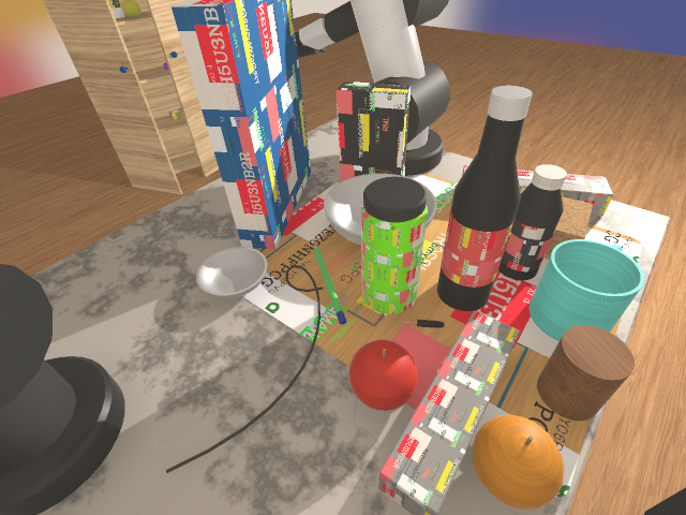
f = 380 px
distance the box at pixel x=372, y=128 to the jar at pixel x=392, y=243 = 26.5 centimeters.
the jar at pixel x=392, y=243 z-depth = 35.6 centimeters.
more distant of the box at pixel x=372, y=128 / point x=219, y=287 = The box at pixel x=372, y=128.
